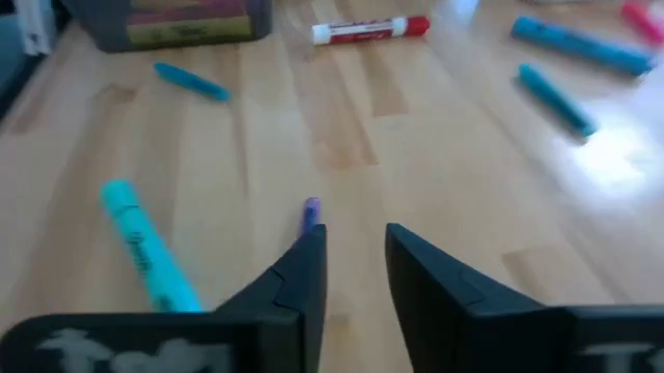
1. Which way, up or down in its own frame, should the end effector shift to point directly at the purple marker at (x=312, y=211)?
down
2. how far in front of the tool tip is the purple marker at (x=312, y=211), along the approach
about 8.9 cm
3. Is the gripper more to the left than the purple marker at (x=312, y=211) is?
no
